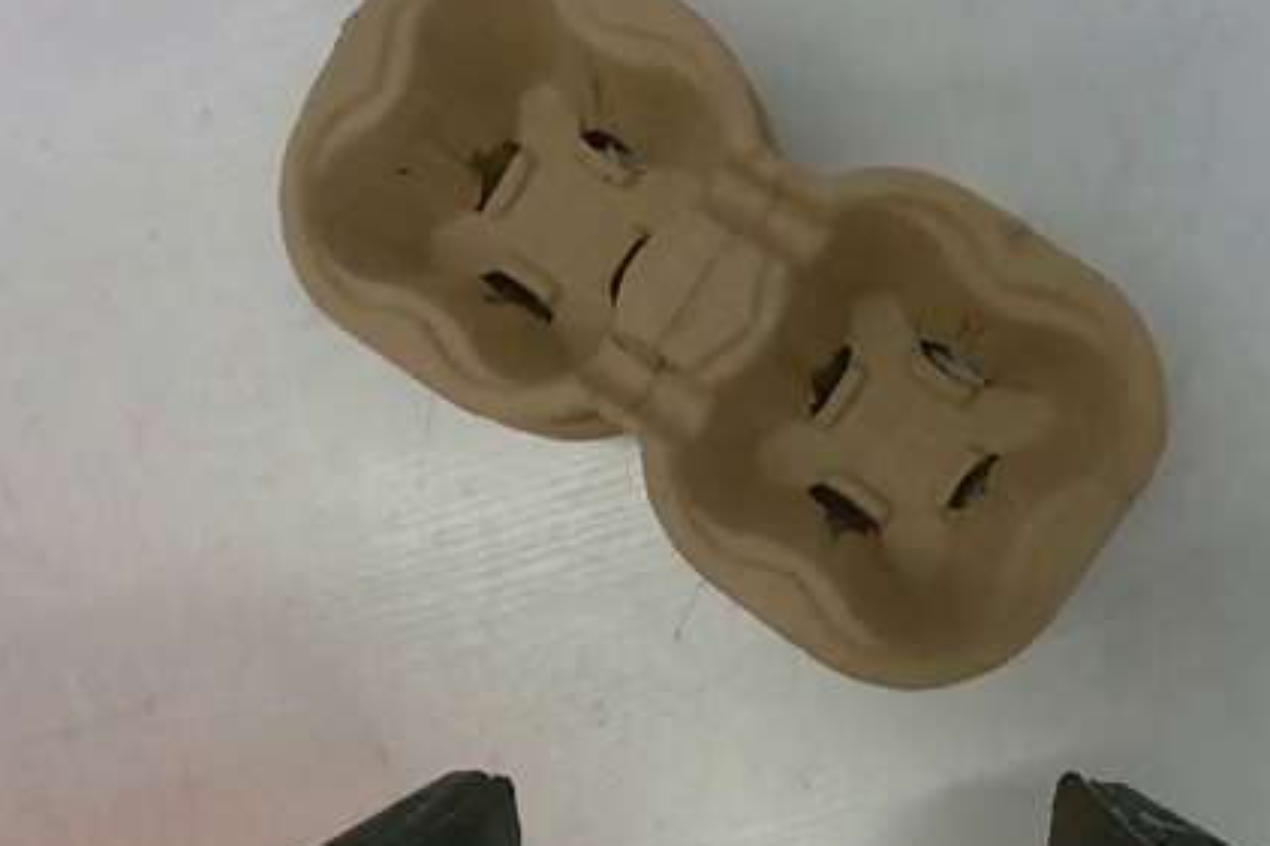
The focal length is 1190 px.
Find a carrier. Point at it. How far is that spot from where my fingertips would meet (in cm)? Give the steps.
Where the fingertips would meet: pixel (762, 741), depth ≈ 14.9 cm
Carrier: pixel (732, 465), depth ≈ 29.2 cm
Forward = object depth - fingertip depth = 29.2 - 14.9 = 14.3 cm
Right of the fingertips ≈ -1.0 cm
Down from the fingertips ≈ -5.0 cm
Straight-line distance = sqrt(forward^2 + right^2 + down^2) = sqrt(14.3^2 + (-1.0)^2 + (-5.0)^2) = 15.2 cm
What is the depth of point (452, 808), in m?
0.12
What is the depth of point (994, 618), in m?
0.27
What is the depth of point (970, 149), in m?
0.33
